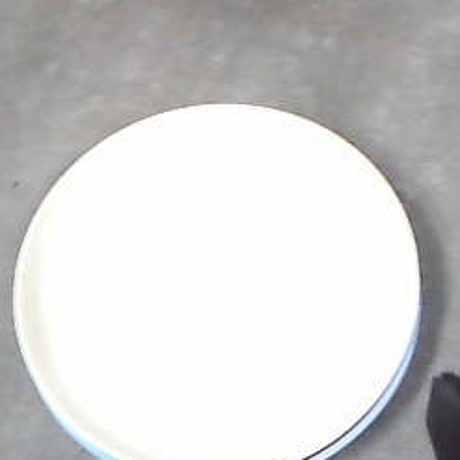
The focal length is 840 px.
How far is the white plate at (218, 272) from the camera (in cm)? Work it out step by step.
Real size ~ 20.4 cm
Opposite edges: (13, 296), (418, 296)
Apparent size = 418 - 13 = 405 px
Distance from the camera = focal length * real size / apparent size = 840 * 20.4 / 405 = 42.3 cm
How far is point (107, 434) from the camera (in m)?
0.41
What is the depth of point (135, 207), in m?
0.47
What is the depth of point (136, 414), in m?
0.42
